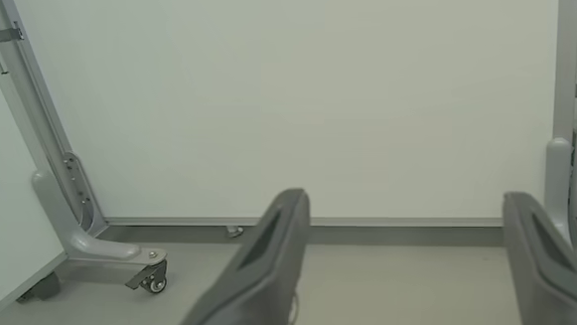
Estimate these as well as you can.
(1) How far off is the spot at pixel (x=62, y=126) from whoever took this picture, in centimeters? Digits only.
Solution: 108.2
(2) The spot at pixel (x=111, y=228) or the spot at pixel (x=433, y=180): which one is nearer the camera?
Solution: spot at pixel (x=433, y=180)
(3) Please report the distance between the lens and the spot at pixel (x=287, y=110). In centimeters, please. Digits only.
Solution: 89.5
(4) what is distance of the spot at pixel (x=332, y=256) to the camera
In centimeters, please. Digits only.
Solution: 97.6
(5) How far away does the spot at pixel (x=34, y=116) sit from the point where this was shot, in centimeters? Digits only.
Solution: 101.8
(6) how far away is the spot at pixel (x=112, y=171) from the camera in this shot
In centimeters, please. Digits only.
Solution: 109.7
